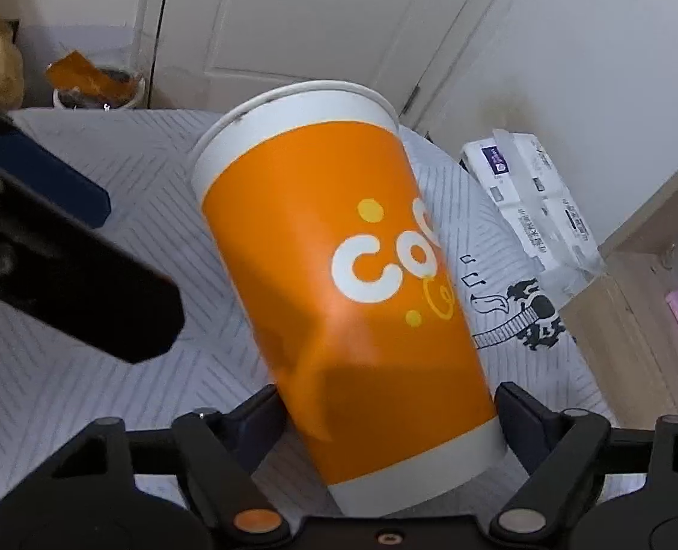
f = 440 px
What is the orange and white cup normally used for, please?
Holding drinks
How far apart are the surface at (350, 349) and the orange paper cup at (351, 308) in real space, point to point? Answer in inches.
0.5
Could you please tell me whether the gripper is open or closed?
Closed around an object
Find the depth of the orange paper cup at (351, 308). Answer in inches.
5.0
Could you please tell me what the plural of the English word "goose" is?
The plural of "goose" is "geese".
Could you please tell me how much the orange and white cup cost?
I'm sorry, but I can't tell the cup's price from a photo.
